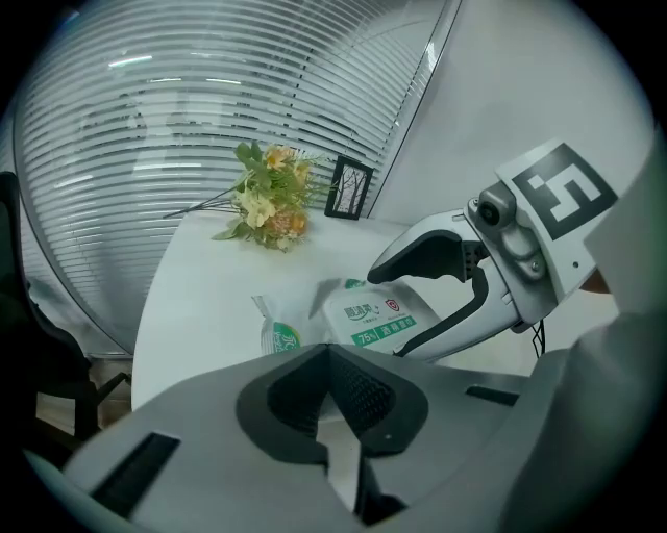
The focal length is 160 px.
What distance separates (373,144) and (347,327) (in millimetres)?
517

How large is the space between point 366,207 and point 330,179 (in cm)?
17.4

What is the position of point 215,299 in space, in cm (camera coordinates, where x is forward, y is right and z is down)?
(14.5, -12.7, 3.5)

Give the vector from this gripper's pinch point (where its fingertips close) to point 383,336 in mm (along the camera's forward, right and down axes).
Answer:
(13, 34, 6)

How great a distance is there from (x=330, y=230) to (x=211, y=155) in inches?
12.77

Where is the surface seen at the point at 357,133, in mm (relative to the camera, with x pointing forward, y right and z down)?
(360, 70, -374)

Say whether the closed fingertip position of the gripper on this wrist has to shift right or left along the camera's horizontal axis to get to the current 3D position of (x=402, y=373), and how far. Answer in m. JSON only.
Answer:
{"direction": "right", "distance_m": 0.025}

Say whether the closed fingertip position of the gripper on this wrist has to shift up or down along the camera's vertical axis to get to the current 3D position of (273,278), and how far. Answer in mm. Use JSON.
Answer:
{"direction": "up", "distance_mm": 38}

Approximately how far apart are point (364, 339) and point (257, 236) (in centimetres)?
20.1

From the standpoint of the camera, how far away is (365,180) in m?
0.42

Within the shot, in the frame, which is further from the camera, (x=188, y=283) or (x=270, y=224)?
(x=270, y=224)

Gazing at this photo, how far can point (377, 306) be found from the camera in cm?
14.9

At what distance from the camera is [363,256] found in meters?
0.31

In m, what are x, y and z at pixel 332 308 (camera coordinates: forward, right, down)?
(0.132, 0.000, 0.036)

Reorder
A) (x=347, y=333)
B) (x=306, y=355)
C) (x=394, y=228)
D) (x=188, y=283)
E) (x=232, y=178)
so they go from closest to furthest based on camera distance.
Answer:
(x=306, y=355) < (x=347, y=333) < (x=188, y=283) < (x=232, y=178) < (x=394, y=228)

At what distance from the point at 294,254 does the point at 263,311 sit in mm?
138

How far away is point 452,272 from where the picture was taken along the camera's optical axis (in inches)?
5.81

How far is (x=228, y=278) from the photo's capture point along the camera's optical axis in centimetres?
17.1

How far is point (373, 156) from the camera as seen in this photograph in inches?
16.89

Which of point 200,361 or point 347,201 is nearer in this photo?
point 200,361

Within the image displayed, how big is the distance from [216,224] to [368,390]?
0.32 metres

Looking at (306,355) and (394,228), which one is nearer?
(306,355)

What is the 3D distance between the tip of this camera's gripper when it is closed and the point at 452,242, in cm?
12.1

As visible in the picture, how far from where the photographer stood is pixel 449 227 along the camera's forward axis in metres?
0.12

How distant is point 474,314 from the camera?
0.08 m

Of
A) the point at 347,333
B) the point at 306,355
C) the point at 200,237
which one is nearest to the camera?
the point at 306,355

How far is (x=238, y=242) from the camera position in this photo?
8.84 inches
